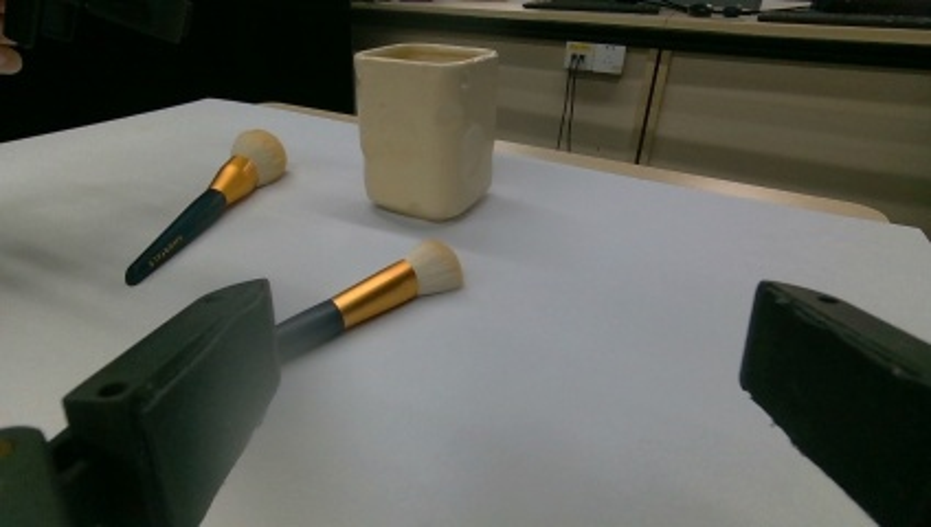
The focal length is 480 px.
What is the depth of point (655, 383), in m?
0.213
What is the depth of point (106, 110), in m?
1.129
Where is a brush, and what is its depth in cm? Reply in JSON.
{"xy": [253, 170], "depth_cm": 37.9}
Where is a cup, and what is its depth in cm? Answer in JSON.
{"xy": [424, 82], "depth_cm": 29.1}
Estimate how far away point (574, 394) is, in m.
0.206
